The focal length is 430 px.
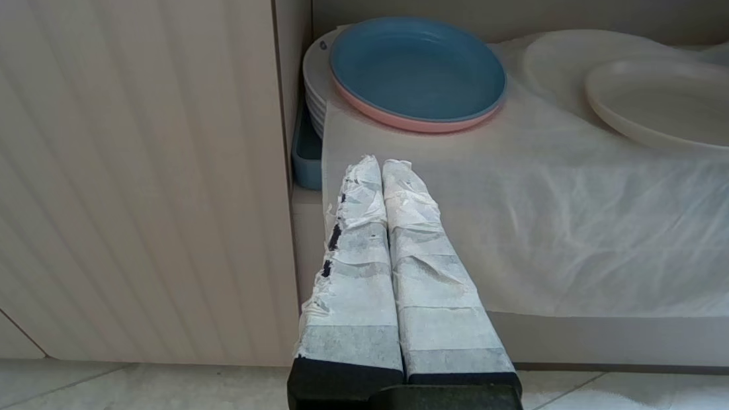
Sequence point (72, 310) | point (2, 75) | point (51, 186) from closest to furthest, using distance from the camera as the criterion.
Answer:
point (2, 75)
point (51, 186)
point (72, 310)

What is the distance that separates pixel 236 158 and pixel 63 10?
0.160 meters

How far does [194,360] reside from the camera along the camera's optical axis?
66.5 centimetres

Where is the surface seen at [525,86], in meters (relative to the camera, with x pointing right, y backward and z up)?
(0.187, -0.507, 0.138)

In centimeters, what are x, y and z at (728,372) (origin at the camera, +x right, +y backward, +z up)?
(64.0, -78.6, -29.6)

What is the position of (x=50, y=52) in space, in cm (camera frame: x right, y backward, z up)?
(-22.9, -30.0, 11.1)

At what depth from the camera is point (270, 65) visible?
311mm

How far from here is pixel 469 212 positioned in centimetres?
45.4

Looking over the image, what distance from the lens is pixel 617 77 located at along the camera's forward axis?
546mm

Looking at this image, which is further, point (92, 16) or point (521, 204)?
point (521, 204)

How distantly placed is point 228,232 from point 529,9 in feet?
1.837

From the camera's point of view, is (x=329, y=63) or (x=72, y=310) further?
(x=72, y=310)

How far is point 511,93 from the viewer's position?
1.624ft

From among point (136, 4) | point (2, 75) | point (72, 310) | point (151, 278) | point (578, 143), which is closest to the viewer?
point (136, 4)

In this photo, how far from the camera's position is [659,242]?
0.488 meters

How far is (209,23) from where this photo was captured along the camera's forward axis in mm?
288

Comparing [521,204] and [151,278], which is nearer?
[521,204]

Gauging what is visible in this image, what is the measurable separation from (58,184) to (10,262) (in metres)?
0.175

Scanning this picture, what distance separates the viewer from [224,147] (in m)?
0.364

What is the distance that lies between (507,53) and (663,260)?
0.319 meters

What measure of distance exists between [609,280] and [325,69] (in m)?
0.416

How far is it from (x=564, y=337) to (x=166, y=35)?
2.156 feet

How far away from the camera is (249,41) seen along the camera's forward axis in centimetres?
29.7
